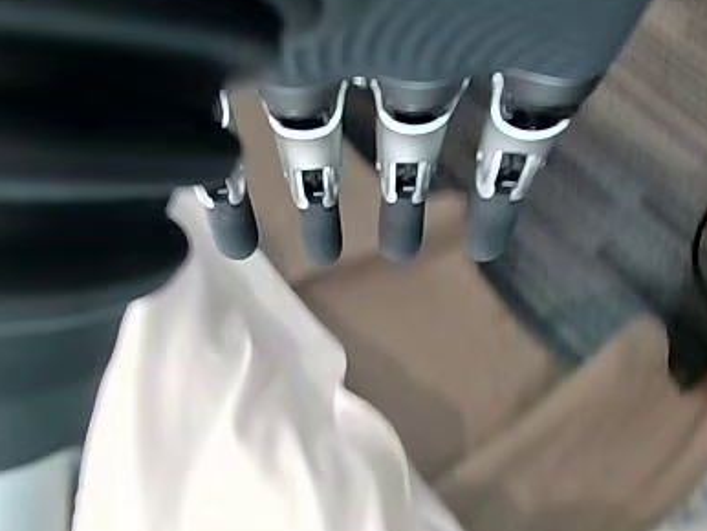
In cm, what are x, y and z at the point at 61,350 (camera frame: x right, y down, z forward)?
(-3.6, 1.0, 6.8)

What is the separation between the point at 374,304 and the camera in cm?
45.3

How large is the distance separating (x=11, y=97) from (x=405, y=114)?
92 millimetres

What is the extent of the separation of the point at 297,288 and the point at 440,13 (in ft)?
1.179

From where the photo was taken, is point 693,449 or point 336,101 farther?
point 693,449

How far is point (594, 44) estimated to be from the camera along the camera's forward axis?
0.305 feet

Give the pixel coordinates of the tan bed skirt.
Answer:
[563, 434]

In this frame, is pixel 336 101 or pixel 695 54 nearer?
pixel 336 101

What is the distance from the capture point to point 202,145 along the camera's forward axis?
6.8cm

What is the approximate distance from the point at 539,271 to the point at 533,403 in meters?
0.322

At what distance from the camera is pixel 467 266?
0.515 m

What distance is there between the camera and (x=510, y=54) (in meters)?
0.090

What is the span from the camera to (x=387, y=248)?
0.567 feet

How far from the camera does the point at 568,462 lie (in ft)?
1.363

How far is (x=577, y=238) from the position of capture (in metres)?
0.715

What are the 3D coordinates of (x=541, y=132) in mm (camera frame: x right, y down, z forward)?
(37, -26, 124)

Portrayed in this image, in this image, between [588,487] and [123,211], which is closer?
[123,211]

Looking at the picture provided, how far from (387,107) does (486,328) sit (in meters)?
0.376
